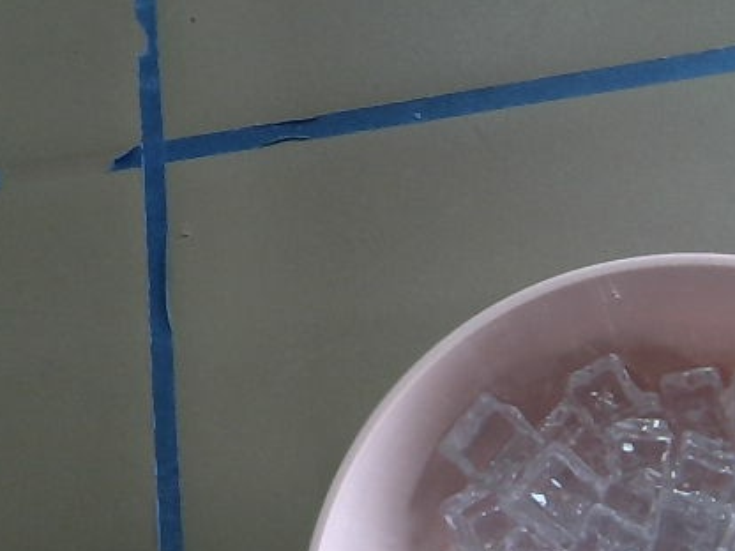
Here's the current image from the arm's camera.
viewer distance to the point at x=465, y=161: 13 in
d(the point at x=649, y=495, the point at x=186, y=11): 11 in
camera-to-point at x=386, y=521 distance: 10 in
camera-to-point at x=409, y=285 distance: 13 in
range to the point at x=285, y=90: 14 in
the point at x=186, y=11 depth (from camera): 15 in
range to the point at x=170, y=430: 13 in
